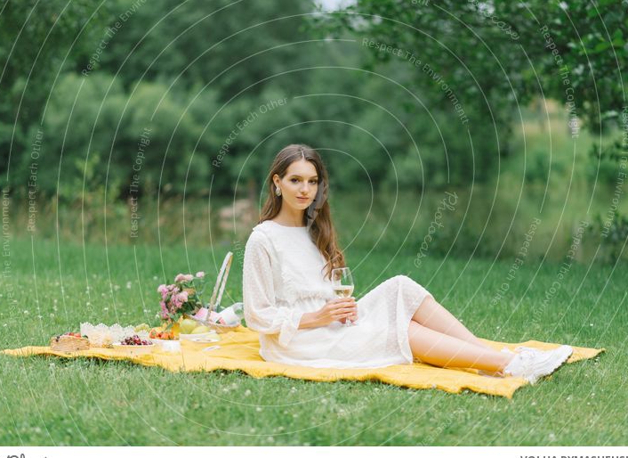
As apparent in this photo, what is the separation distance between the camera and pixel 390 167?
1247 inches

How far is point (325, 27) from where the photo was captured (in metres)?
14.2

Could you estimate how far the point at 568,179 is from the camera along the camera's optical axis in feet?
88.0

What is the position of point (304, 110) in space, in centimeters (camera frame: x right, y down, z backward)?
(-35, -446, -3341)

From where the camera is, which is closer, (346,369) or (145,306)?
(346,369)

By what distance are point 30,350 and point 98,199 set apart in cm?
1313

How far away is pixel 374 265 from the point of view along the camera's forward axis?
12.9m

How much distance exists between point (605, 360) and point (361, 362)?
208 cm

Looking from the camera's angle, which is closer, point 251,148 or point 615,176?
point 615,176

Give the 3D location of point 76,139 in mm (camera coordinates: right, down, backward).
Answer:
(-7570, -2855, -28394)

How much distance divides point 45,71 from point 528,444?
17.5 metres

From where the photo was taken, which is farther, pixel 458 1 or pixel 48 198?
pixel 48 198

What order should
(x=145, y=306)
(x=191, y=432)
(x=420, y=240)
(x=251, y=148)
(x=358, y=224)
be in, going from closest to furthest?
(x=191, y=432), (x=145, y=306), (x=420, y=240), (x=358, y=224), (x=251, y=148)

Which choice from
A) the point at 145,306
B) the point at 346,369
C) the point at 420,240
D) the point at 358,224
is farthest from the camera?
the point at 358,224

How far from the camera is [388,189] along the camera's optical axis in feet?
104

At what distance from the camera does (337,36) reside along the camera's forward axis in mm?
14926

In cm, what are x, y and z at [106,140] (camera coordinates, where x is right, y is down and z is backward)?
(-668, -285, -2861)

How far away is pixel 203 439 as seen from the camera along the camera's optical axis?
16.8 ft

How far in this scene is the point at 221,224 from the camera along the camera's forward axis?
2043 centimetres

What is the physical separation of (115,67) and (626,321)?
28996mm

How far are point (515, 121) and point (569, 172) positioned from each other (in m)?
4.76

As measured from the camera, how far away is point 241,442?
5065 mm

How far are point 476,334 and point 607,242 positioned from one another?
631 centimetres
